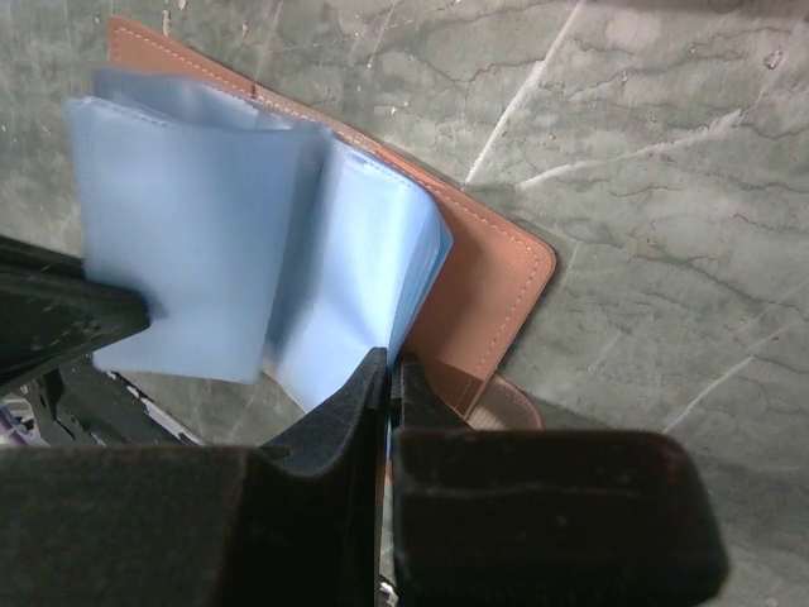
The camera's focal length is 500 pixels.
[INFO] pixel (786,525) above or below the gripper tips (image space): below
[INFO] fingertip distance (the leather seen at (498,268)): 0.041 m
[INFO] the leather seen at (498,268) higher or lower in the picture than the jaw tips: higher
